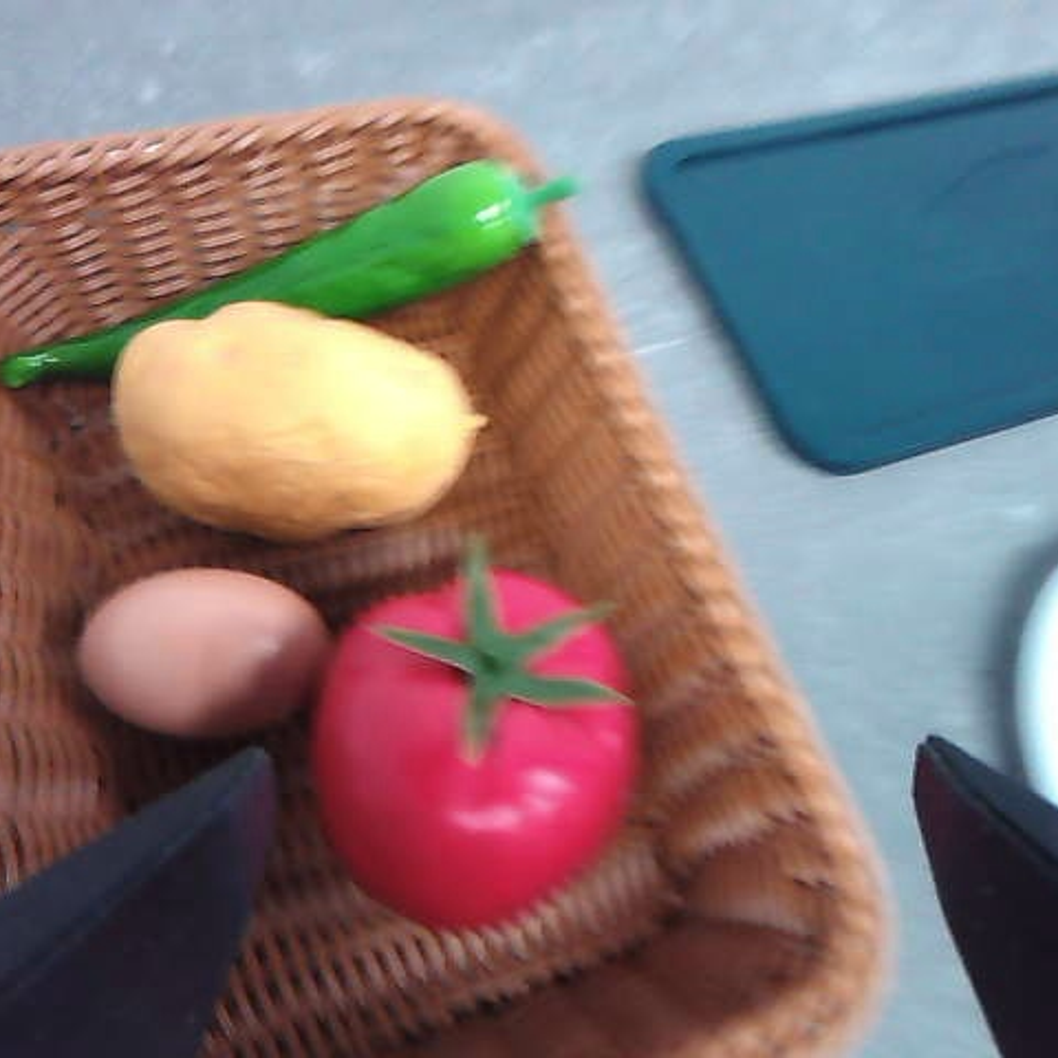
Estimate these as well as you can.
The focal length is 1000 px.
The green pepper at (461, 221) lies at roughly 29.3 cm from the camera.
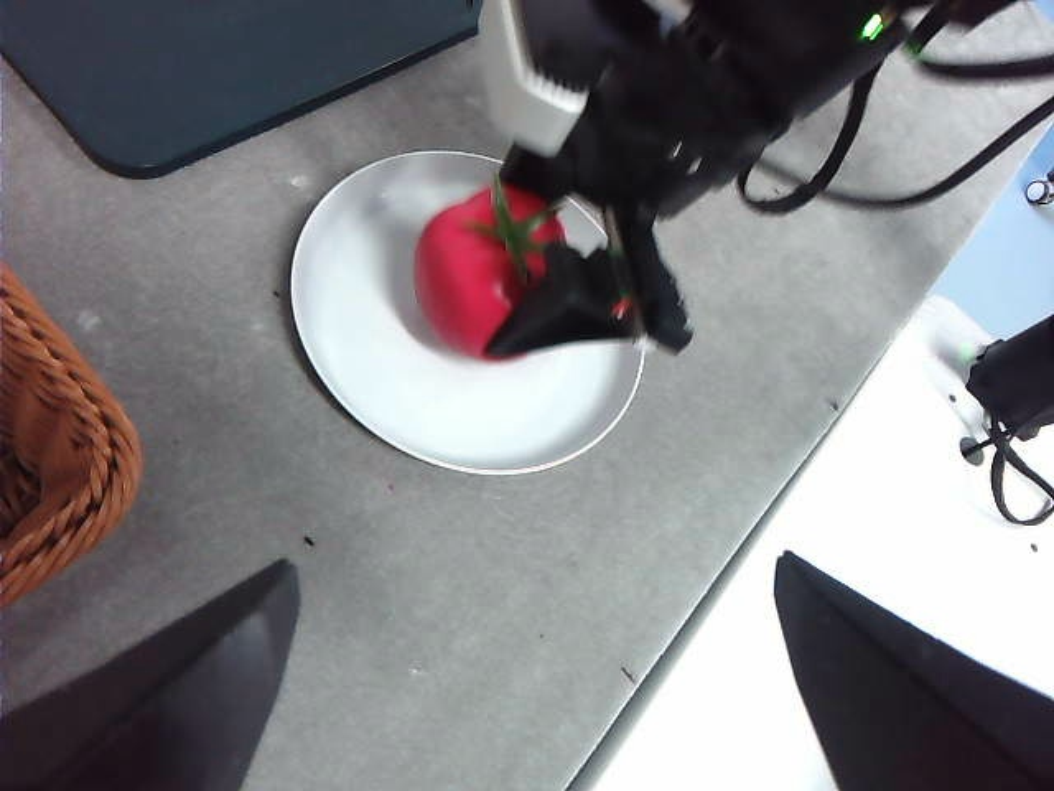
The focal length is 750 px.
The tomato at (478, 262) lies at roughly 33.3 cm from the camera.
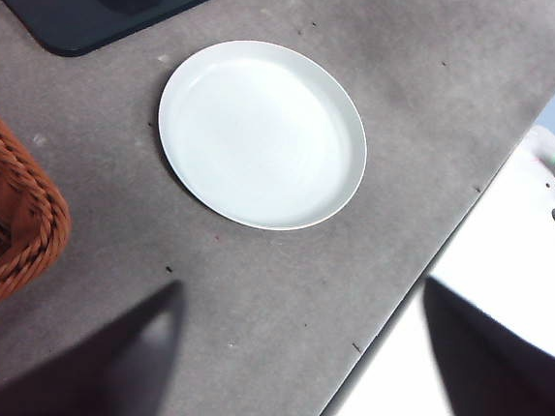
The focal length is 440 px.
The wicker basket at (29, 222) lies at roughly 25.8 cm from the camera.
